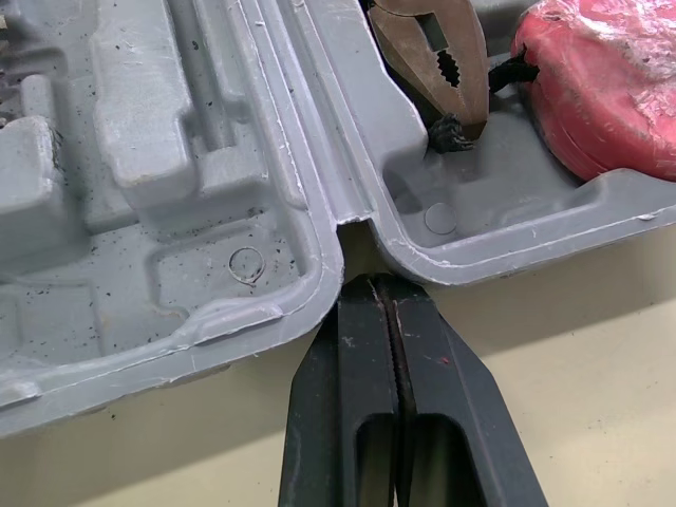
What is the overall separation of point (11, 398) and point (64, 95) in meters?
0.070

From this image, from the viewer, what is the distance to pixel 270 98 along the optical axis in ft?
0.291

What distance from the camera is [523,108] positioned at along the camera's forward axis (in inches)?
4.38

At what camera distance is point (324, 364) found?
0.221 ft

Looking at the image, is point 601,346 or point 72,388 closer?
point 72,388

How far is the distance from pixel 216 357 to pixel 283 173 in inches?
1.49

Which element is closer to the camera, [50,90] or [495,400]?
[495,400]

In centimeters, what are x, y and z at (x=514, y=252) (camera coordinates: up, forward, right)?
(0.0, 8.3, 3.6)

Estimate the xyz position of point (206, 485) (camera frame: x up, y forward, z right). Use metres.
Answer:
(-0.047, 0.082, -0.027)

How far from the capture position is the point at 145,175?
0.284 ft

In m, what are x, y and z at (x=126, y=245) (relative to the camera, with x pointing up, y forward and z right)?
(0.002, 0.090, -0.047)

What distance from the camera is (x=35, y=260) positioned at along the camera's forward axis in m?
0.086

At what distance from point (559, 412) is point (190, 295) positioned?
86mm

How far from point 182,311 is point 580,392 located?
91mm

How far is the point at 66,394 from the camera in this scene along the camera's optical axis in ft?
0.223

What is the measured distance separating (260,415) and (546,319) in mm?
69

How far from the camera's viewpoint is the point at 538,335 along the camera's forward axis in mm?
96

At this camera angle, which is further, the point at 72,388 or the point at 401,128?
the point at 401,128

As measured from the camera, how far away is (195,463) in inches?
3.28

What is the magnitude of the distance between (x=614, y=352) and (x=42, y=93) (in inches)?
5.87

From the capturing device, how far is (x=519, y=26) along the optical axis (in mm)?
109
